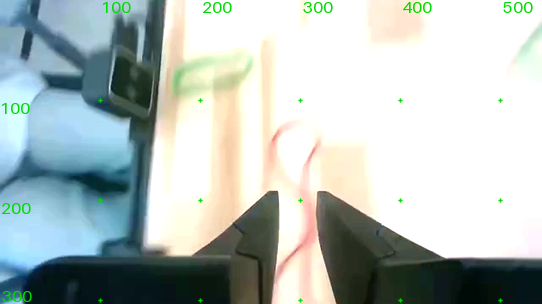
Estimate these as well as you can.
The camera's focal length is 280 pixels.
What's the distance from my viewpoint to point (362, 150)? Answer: 21 centimeters
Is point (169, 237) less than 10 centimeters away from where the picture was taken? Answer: no
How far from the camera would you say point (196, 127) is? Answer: 24 centimeters
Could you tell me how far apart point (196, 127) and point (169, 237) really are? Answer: 9 centimeters
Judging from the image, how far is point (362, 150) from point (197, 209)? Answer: 14 centimeters
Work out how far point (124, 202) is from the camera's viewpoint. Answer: 24 centimeters
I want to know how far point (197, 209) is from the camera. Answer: 22 centimeters
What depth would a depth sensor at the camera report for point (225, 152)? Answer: 23 centimeters
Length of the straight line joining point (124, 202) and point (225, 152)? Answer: 10 centimeters
